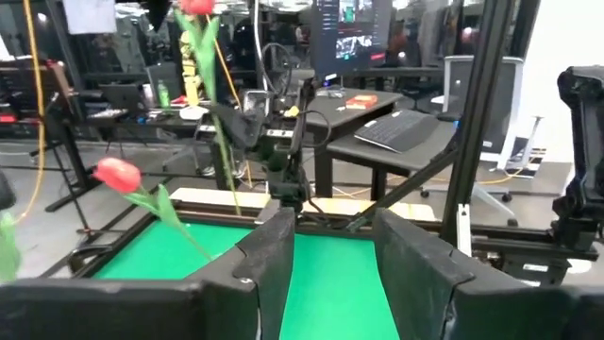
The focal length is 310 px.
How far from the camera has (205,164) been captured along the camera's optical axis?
326.2cm

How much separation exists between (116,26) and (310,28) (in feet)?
9.976

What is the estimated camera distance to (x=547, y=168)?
9.078 ft

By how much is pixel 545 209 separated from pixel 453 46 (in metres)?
1.977

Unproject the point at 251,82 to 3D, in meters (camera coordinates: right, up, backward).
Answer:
(-0.605, 1.025, -3.463)

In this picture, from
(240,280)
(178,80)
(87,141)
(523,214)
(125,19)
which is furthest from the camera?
(87,141)

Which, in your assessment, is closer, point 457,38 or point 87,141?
point 457,38

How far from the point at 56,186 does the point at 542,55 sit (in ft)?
15.303

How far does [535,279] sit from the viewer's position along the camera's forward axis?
25.15 inches

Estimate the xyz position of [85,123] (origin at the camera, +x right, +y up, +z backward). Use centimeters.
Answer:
(-152.8, 34.7, -210.8)

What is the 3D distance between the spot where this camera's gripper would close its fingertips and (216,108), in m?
0.339

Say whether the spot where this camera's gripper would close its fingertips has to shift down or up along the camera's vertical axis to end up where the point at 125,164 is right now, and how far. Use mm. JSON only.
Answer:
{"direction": "up", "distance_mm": 28}

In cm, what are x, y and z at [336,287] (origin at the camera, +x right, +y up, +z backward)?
(5.9, -21.4, -57.2)

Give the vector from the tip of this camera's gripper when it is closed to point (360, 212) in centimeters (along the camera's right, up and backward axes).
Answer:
(11.4, -7.0, -57.7)

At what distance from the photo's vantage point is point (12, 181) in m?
2.998

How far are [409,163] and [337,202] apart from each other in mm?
280

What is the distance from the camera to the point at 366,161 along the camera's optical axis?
101.4cm

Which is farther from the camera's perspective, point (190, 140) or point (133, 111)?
point (190, 140)

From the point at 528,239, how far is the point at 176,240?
79.7 centimetres

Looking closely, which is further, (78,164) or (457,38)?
(457,38)

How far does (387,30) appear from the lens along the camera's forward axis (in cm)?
145.1

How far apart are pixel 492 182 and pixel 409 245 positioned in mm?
2926

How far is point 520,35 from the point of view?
2.884 metres

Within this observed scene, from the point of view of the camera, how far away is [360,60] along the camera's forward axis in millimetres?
1310

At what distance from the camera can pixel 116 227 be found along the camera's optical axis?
7.463 feet

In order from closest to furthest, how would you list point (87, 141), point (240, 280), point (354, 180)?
point (240, 280), point (354, 180), point (87, 141)

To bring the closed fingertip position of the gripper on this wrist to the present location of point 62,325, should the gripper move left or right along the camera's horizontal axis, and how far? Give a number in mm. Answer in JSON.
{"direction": "left", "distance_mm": 39}
